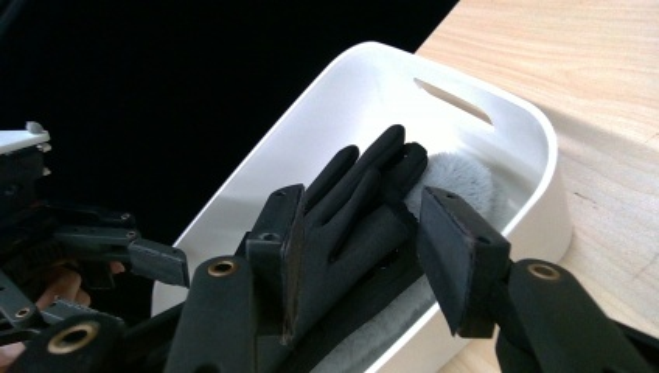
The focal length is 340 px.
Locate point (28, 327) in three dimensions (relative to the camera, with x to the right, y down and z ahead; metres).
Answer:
(-0.144, 0.067, 0.161)

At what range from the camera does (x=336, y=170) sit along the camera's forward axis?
225 millimetres

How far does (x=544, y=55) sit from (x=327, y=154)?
19.4 centimetres

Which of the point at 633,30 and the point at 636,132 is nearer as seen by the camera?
the point at 636,132

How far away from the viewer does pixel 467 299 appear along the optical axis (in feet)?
0.243

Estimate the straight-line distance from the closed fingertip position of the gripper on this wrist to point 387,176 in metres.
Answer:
0.101

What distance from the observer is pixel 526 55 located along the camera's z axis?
27.5 cm

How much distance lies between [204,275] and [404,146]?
6.74 inches

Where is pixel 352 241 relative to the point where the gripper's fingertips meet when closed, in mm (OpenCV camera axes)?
(3, 20, 62)

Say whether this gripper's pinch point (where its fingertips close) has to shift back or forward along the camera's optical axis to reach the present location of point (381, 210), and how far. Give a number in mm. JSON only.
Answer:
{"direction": "forward", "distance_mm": 72}

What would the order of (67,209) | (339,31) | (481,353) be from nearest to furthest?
(481,353) < (67,209) < (339,31)

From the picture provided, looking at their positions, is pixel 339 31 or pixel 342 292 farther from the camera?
pixel 339 31

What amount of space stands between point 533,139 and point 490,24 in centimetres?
21.0

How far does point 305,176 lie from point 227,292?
0.258 metres

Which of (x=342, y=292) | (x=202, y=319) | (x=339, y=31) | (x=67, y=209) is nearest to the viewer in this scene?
(x=202, y=319)

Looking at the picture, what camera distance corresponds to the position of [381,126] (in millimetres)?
314

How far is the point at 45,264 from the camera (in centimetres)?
21.3

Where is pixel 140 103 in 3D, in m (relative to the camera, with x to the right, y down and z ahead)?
(-0.436, -0.197, 0.780)

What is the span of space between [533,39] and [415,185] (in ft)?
0.595

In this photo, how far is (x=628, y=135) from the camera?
0.663 feet

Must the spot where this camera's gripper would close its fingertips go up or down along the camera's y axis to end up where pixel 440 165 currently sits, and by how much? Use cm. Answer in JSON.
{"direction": "up", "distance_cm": 2.2}

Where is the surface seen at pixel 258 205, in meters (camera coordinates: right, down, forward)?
(-0.065, 0.017, 0.317)

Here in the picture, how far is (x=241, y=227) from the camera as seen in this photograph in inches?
12.68

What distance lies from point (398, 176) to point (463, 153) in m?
0.086

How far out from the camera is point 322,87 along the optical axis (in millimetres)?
280

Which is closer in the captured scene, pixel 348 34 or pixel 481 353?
pixel 481 353

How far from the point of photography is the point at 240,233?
1.064 feet
